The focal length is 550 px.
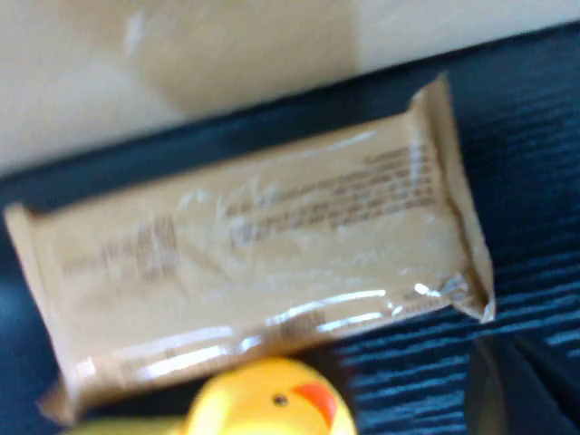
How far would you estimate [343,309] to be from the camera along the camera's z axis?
0.147m

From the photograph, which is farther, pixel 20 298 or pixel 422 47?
pixel 20 298

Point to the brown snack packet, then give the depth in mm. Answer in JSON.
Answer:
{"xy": [264, 246], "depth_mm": 152}

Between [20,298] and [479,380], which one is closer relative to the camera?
[479,380]

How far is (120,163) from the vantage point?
18.7 centimetres

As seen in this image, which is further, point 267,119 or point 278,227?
point 267,119

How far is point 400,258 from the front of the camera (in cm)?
14.7

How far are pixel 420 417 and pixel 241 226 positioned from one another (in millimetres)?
79

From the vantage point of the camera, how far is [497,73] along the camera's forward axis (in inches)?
6.62

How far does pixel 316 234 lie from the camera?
0.495 feet

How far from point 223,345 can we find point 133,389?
0.031 metres

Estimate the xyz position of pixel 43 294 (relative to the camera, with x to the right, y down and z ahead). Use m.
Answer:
(-0.072, 0.019, 0.163)

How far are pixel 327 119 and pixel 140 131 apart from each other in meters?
0.061

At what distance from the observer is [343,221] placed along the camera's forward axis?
5.91 inches

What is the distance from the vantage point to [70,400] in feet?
0.529

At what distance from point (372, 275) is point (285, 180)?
3.6 centimetres

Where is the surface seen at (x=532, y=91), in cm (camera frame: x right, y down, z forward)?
(7.4, -4.2, 16.7)

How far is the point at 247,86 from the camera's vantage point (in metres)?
0.157
